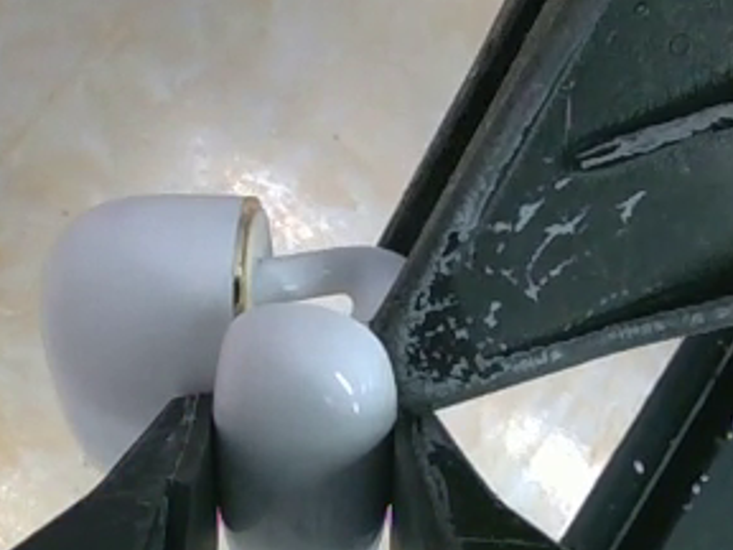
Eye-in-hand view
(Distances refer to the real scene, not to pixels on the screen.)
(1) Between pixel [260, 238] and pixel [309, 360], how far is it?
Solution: ~2.8 centimetres
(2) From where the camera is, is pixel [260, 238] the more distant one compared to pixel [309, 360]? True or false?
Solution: True
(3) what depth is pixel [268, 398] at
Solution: It's 12.5 centimetres away.
